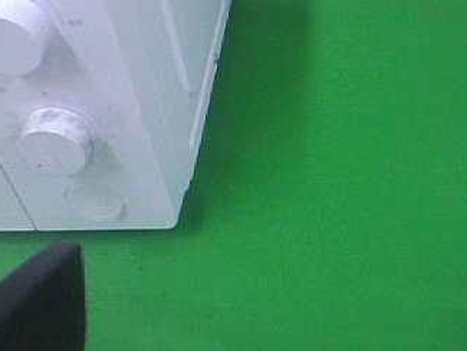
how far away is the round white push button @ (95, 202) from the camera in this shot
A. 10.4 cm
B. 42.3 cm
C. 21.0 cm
B.

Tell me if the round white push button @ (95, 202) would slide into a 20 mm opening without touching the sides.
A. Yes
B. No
B.

